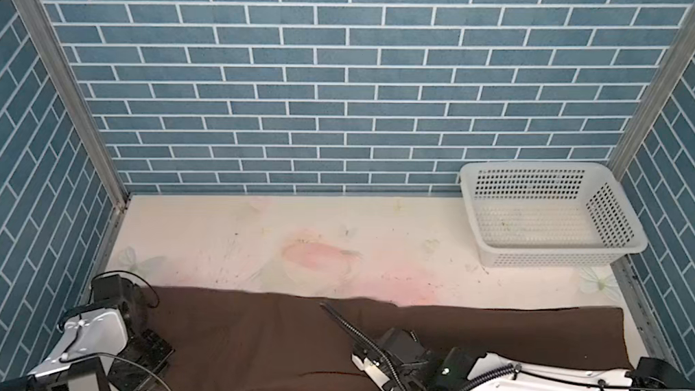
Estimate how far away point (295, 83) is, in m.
1.034
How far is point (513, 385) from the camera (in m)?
0.565
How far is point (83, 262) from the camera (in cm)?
110.6
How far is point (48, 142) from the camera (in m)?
0.981
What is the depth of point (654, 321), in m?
1.075
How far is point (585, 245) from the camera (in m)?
1.146
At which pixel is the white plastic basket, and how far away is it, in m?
(545, 214), 1.202 m
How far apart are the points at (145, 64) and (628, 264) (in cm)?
114.2
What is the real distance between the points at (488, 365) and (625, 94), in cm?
76.9
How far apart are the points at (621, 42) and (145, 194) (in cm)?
108.6
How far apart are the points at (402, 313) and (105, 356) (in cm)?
61.9
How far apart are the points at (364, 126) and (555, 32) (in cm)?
41.3
